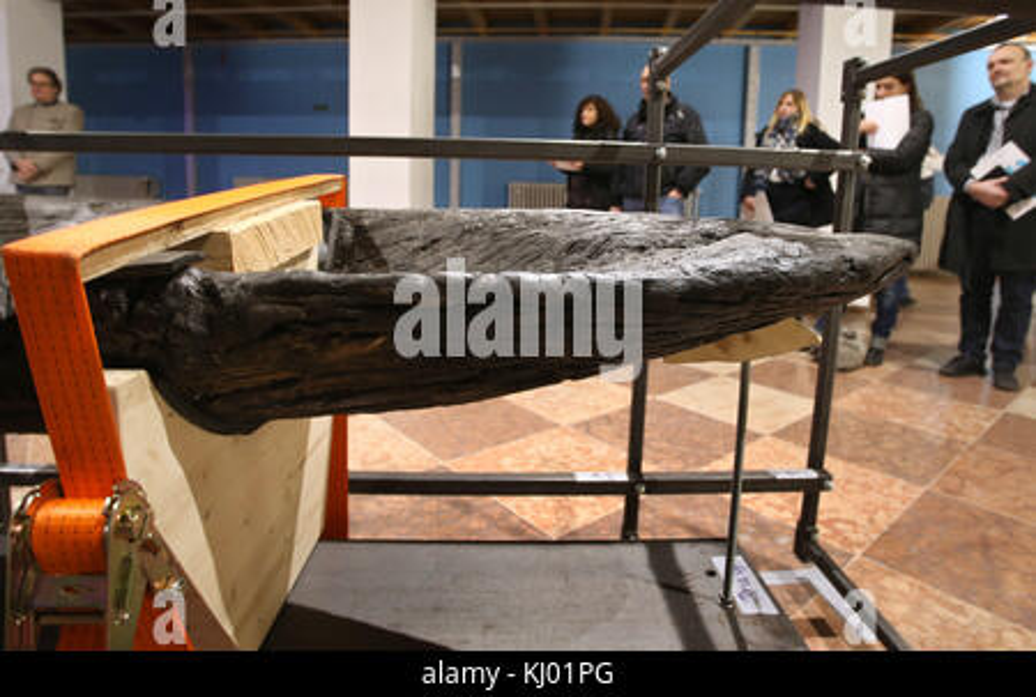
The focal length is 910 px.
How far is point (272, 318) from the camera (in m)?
1.64
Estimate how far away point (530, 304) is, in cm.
162.5
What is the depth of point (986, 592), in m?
2.84
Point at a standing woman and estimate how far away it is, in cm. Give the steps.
Location: (894, 198)
Edge pixels: (878, 364), (905, 74)
Apparent size = √((905 - 878)² + (364 - 74)²) = 291 px
Real size ≈ 160.0 cm
Depth = focal length · real size / apparent size = 910 · 160.0 / 291 = 500.3 cm
